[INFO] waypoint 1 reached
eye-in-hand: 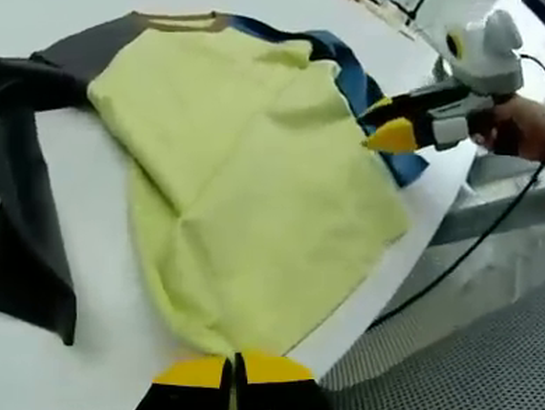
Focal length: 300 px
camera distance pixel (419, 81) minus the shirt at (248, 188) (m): 0.44
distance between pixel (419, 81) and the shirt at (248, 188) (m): 0.66
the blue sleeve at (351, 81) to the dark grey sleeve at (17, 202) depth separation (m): 0.28
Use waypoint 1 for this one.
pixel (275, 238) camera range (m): 0.19
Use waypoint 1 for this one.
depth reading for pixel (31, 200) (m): 0.11
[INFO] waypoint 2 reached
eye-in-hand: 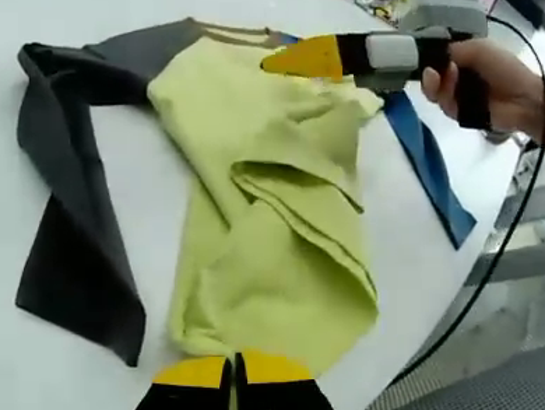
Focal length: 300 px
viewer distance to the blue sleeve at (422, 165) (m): 0.33
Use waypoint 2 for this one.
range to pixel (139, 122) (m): 0.19
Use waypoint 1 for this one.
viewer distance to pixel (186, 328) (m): 0.13
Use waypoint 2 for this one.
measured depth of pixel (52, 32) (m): 0.21
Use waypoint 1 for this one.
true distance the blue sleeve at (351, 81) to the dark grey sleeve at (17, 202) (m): 0.40
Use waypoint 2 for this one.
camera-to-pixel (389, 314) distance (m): 0.19
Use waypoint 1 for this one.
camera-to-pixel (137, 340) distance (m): 0.12
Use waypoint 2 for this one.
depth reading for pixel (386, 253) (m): 0.22
